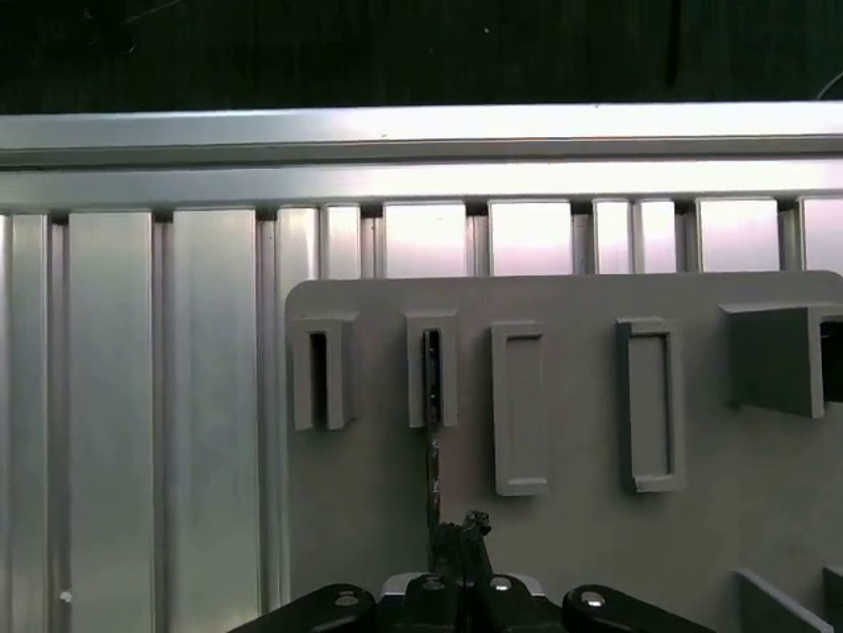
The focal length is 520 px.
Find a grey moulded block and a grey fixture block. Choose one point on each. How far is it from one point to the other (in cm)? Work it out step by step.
Grey moulded block: pixel (785, 348), depth ≈ 15.9 cm
Grey fixture block: pixel (651, 383), depth ≈ 17.9 cm
Difference across the image ≈ 3.6 cm
Depth difference = 17.9 − 15.9 = 2.0 cm
Total distance = √(difference across the image² + depth difference²) = √(3.6² + 2.0²) = 4.1 cm
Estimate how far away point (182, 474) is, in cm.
19.3
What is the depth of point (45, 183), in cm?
19.4
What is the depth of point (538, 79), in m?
1.03
